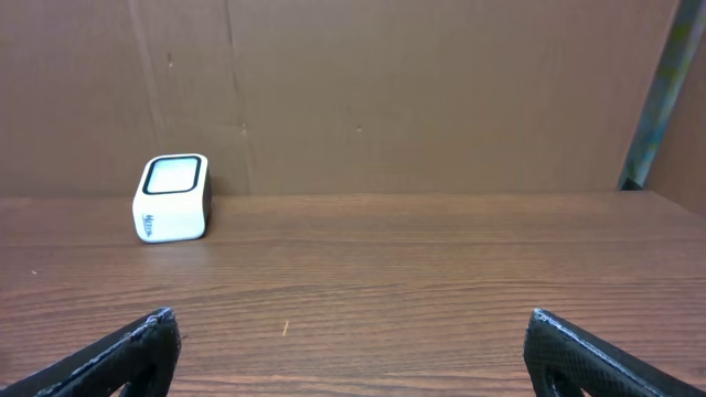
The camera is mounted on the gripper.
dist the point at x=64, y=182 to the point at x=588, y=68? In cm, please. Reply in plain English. 92.2 centimetres
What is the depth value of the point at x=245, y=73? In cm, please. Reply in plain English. It's 56.8 centimetres away.
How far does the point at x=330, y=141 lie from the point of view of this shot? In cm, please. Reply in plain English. Roughly 61.6 centimetres.
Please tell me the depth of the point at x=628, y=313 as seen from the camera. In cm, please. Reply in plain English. 36.8 centimetres from the camera.
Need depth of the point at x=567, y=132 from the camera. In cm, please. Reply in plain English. 61.8 centimetres from the camera.
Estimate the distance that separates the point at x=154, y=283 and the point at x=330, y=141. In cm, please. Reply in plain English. About 34.2 centimetres.
